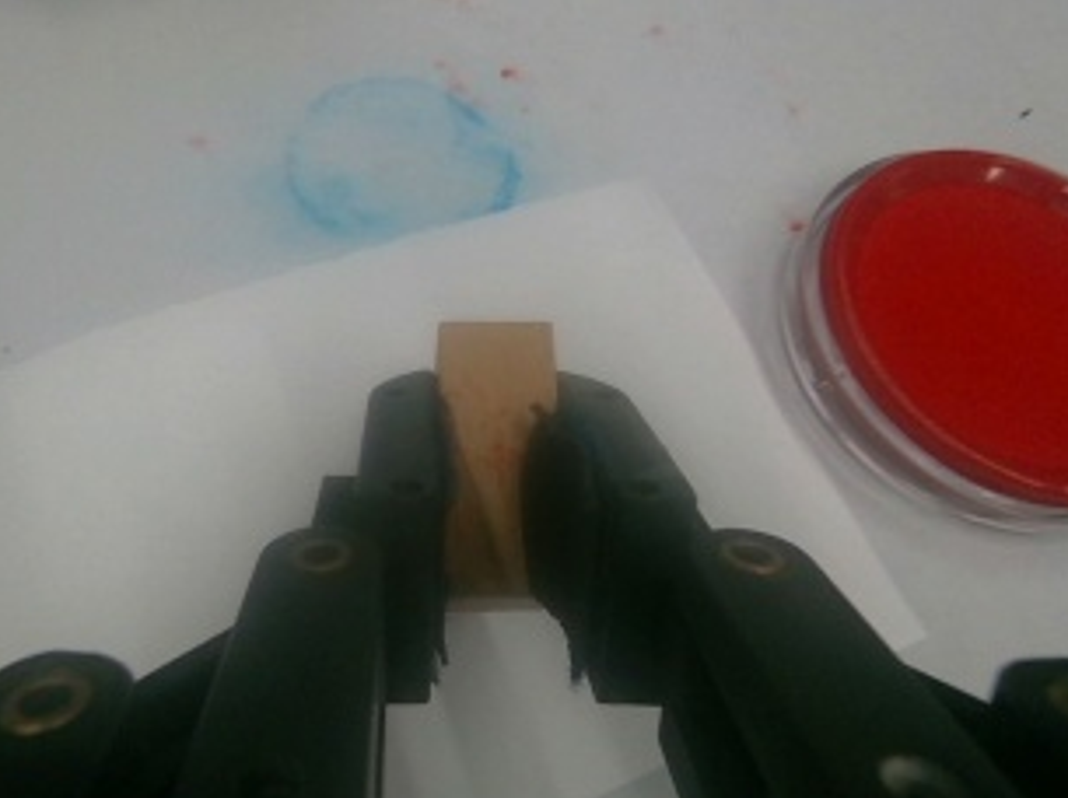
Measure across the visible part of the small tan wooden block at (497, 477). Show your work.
Real size ≈ 3.7 cm
Edge pixels: (497, 323), (497, 600)
Apparent size = 600 - 323 = 277 px
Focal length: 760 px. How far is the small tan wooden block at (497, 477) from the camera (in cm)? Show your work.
Distance = focal length × real size / apparent size = 760 × 3.7 / 277 = 10.2 cm
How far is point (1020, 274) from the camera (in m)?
0.148
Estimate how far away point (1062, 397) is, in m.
0.137
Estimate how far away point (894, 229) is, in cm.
14.9
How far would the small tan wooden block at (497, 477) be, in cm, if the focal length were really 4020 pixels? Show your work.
Distance = focal length × real size / apparent size = 4020 × 3.7 / 277 = 53.7 cm
